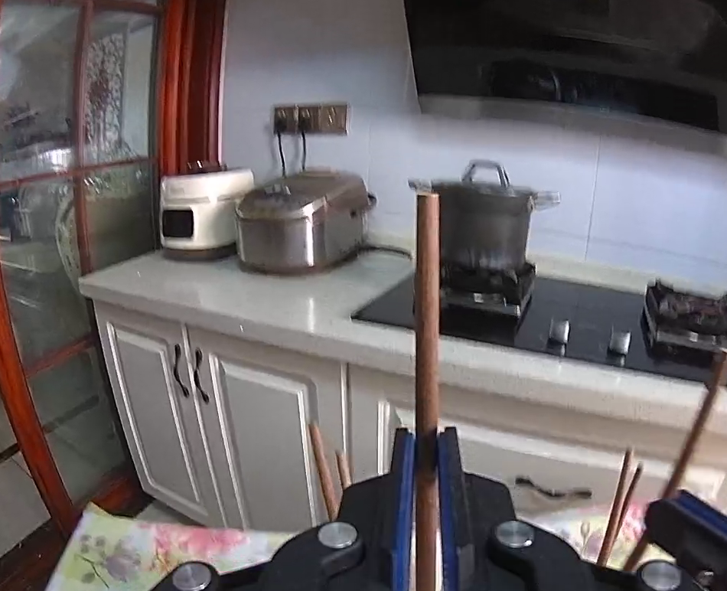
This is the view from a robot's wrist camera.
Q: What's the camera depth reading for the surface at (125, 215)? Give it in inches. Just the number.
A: 54.3
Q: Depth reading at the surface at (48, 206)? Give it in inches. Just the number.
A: 43.3
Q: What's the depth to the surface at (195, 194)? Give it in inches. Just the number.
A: 44.2
